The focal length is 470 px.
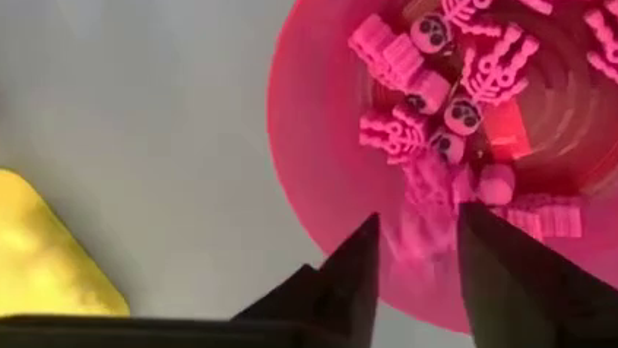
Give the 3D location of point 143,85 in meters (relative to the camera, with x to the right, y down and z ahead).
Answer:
(-0.068, -0.037, 0.202)

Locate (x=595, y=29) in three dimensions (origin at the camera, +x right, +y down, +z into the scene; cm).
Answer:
(7.6, -3.8, 11.6)

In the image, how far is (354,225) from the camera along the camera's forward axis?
153 mm

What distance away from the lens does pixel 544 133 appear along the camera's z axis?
5.59 inches

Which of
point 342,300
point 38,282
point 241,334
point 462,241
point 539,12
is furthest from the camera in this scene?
point 38,282

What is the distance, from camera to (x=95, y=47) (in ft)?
0.664

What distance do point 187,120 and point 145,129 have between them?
24 mm

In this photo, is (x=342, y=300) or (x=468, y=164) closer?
(x=342, y=300)

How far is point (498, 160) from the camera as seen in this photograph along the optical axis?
15.1 cm

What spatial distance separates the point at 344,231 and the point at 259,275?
0.315ft

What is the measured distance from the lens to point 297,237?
213mm

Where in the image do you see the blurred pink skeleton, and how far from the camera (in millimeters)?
[422, 215], 157 millimeters

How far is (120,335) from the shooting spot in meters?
0.038

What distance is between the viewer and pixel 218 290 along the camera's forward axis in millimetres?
252

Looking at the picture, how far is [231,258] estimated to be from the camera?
0.774 feet

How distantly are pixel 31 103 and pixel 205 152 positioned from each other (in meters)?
0.092

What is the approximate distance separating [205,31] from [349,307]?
0.467ft

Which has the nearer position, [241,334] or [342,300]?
[241,334]
